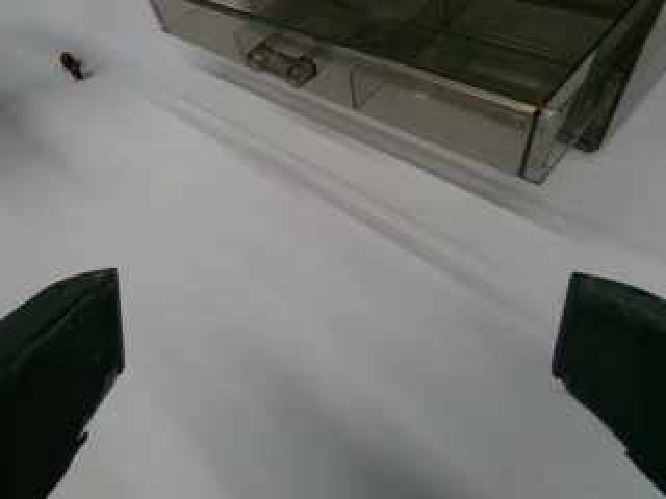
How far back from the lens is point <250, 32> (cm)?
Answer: Maybe 19.7 centimetres.
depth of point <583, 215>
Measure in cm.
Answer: It's roughly 18.7 centimetres from the lens.
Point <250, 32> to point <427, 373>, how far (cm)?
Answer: It's about 15.9 centimetres.
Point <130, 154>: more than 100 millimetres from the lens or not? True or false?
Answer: True
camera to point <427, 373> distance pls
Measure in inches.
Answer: About 6.2 inches from the camera.
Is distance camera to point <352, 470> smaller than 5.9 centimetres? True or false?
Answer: False
